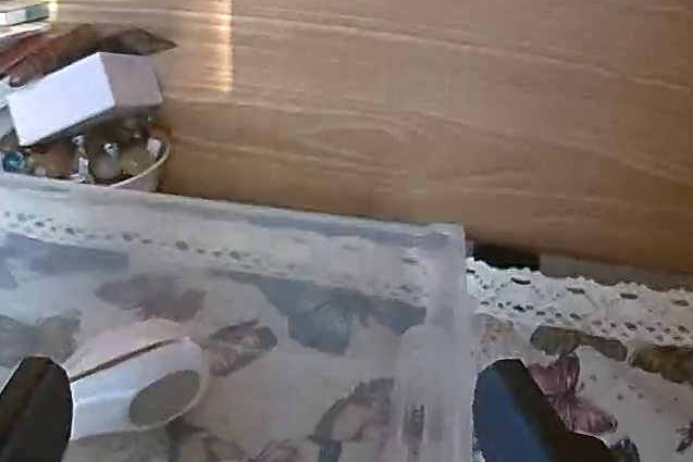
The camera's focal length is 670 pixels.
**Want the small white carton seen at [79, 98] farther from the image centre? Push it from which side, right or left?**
Right.

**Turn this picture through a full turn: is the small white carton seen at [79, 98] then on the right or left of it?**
Left.

